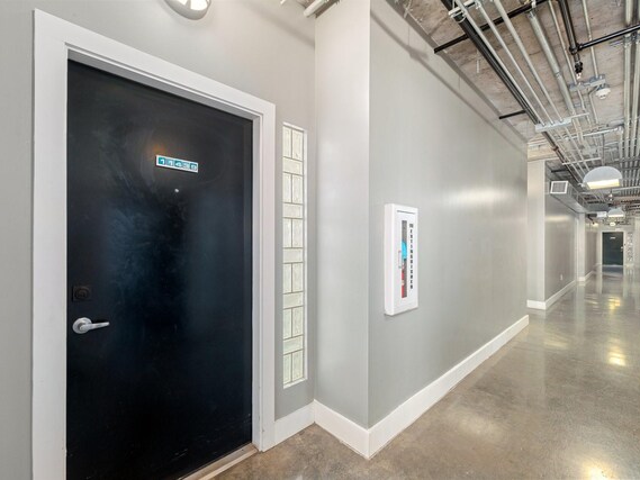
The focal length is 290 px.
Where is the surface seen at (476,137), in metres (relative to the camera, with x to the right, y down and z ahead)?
(1.79, -1.17, 3.41)

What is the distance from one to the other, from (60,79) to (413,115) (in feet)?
7.42

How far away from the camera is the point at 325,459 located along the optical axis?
195 cm

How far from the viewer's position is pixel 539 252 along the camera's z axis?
6664 millimetres

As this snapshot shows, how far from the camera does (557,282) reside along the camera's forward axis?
7.92m

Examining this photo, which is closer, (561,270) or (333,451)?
(333,451)

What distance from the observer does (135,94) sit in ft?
5.11

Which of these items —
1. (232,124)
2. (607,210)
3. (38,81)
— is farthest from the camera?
(607,210)

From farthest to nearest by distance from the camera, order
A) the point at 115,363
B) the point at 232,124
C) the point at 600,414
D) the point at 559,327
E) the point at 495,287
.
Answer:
the point at 559,327 > the point at 495,287 > the point at 600,414 > the point at 232,124 > the point at 115,363

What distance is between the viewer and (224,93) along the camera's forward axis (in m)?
1.79

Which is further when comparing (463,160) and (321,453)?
(463,160)

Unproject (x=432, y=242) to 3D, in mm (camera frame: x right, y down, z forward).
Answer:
(1005, 20, 2664)

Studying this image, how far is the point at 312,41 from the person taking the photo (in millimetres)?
2316

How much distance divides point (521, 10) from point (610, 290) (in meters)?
10.8

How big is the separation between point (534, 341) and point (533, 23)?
13.5 ft

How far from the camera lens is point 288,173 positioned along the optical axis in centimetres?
217

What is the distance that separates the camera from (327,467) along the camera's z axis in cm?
189

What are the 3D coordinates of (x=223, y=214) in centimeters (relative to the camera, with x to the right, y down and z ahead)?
(-63, -17, 191)

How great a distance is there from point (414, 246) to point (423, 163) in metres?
0.74

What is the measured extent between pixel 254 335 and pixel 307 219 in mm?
925

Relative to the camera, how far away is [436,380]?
2.75m

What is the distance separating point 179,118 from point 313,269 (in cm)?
136
